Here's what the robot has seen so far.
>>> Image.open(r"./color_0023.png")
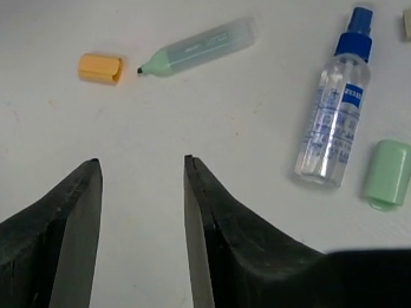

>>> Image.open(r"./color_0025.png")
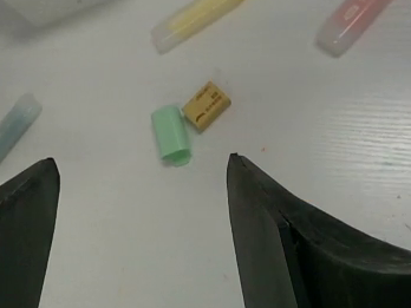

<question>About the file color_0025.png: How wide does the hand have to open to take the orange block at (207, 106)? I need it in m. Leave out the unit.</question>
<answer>0.024</answer>
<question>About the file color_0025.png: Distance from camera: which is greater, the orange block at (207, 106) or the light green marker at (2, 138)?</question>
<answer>light green marker</answer>
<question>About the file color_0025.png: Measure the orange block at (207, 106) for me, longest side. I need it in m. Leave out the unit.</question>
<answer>0.035</answer>
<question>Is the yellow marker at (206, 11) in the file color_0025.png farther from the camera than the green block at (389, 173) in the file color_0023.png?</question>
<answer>yes</answer>
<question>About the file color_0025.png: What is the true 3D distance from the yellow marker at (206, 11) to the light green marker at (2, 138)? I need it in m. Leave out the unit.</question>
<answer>0.215</answer>
